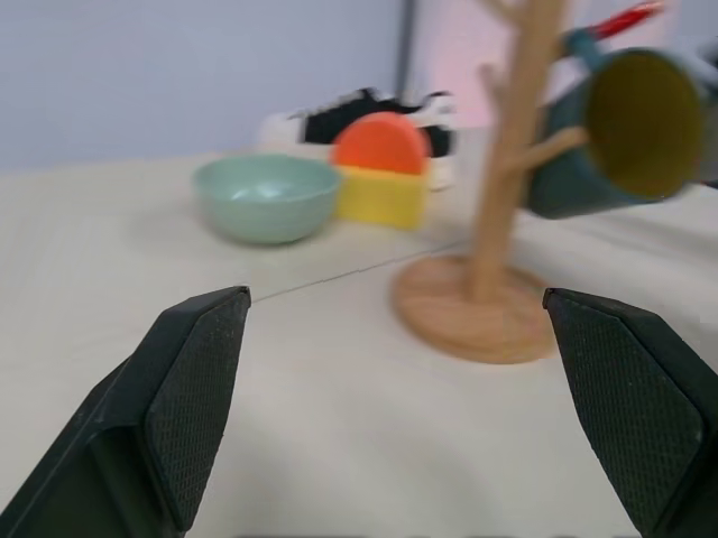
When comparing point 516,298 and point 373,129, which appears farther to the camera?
point 373,129

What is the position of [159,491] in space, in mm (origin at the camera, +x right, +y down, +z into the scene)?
(-29, 32, 63)

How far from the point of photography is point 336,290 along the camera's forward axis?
0.354 meters

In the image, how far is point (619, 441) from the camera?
2.96 inches

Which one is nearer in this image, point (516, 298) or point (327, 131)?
point (516, 298)

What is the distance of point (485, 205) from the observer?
11.36 inches

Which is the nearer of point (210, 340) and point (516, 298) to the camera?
point (210, 340)

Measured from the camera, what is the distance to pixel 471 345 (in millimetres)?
291

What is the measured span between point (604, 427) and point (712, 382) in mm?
21

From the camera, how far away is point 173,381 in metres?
0.065

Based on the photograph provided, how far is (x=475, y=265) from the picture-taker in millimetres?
311

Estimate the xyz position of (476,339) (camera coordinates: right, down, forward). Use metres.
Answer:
(0.078, 0.046, 0.295)

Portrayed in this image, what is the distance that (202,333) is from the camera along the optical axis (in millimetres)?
76

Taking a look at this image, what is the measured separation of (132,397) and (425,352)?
9.98 inches

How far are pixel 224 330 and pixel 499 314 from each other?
0.858 feet

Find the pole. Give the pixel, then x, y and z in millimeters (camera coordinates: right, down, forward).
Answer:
[511,146], at (89, -73, 259)

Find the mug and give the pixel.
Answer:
(622, 135)

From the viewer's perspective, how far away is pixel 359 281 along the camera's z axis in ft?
1.211
